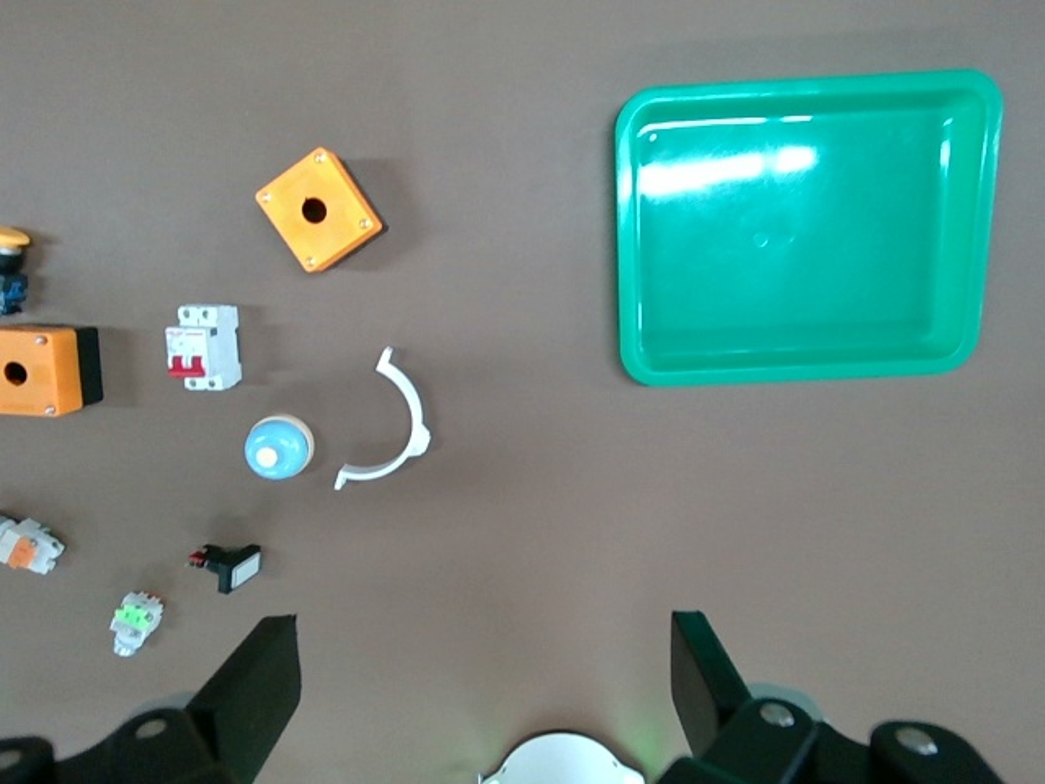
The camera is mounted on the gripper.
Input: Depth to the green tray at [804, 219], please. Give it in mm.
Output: 585 millimetres
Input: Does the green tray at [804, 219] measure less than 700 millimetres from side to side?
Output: Yes
